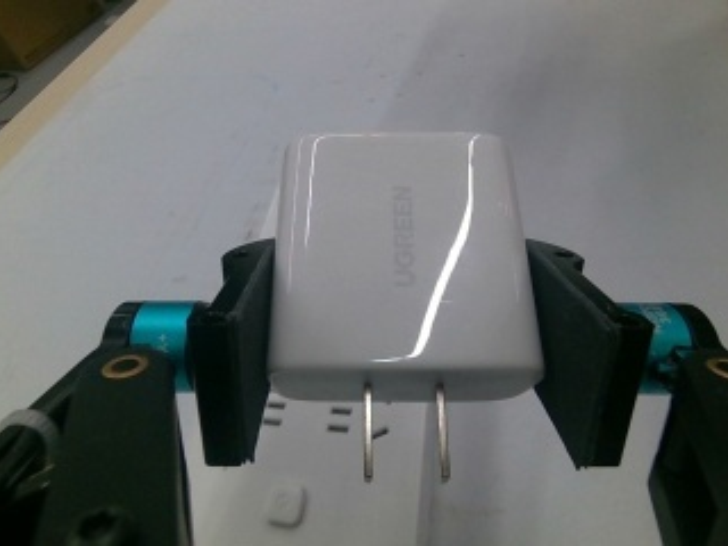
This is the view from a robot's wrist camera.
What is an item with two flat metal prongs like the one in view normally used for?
It plugs into a wall outlet or power strip to charge devices like phones.

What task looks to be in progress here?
The gripper seems to be plugging a charger into a white power strip, or has just pulled it out.

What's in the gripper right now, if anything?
It's holding a white UGREEN charger between its two black jaws.

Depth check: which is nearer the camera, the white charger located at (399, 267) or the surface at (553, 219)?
The white charger located at (399, 267)

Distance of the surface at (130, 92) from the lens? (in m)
~0.431 m

